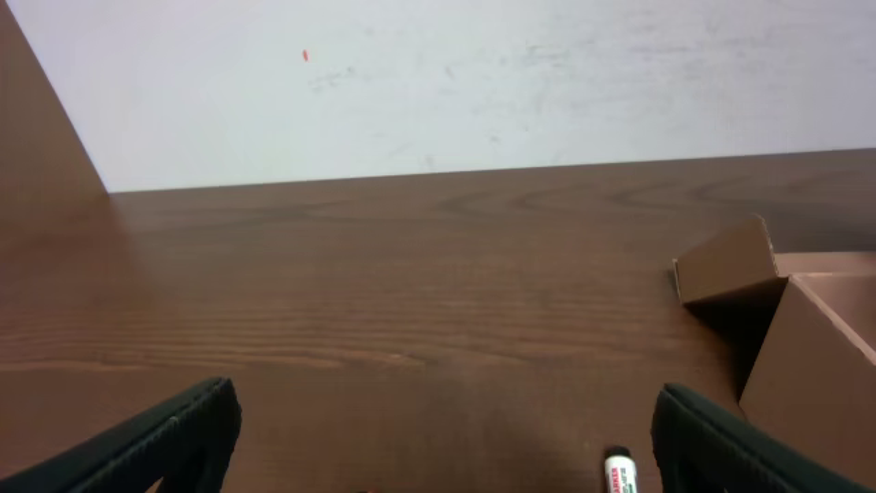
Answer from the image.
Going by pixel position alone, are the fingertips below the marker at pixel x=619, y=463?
Nope
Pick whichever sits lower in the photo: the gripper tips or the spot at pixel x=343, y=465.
The spot at pixel x=343, y=465
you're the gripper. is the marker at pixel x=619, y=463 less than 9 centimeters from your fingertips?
Nope
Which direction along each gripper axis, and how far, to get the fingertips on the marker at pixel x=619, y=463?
Right 9.6 centimeters, down 13.7 centimeters and forward 9.2 centimeters
